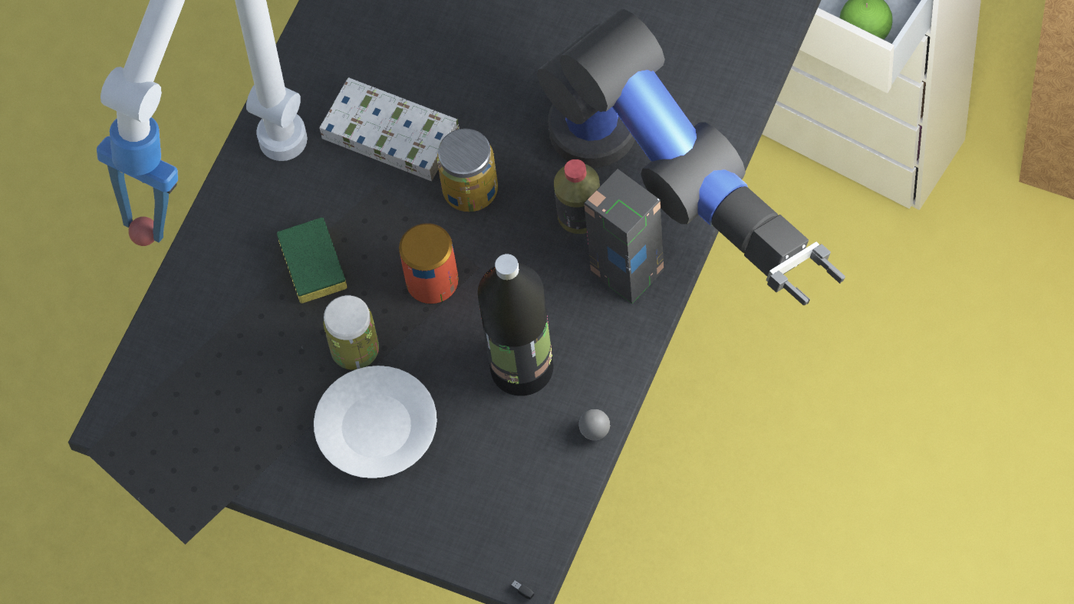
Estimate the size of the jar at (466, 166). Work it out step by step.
Real size ≈ 12.4 cm
Opposite edges: (460, 128), (473, 210)
Apparent size = sqrt((473 - 460)^2 + (210 - 128)^2) = 83 px
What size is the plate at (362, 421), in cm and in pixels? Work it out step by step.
Real size ≈ 16.9 cm
Opposite edges: (314, 421), (436, 421)
Apparent size = 436 - 314 = 122 px
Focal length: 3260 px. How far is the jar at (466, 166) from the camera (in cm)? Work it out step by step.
Distance from the camera = focal length * real size / apparent size = 3260 * 12.4 / 83 = 487.0 cm
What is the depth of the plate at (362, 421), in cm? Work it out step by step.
Distance from the camera = focal length * real size / apparent size = 3260 * 16.9 / 122 = 451.6 cm
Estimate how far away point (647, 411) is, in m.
5.420
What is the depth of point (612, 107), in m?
4.457
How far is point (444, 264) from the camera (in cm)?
450.3
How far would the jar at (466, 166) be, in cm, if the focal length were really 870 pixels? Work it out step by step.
Distance from the camera = focal length * real size / apparent size = 870 * 12.4 / 83 = 130.0 cm
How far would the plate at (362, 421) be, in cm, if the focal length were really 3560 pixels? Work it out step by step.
Distance from the camera = focal length * real size / apparent size = 3560 * 16.9 / 122 = 493.1 cm
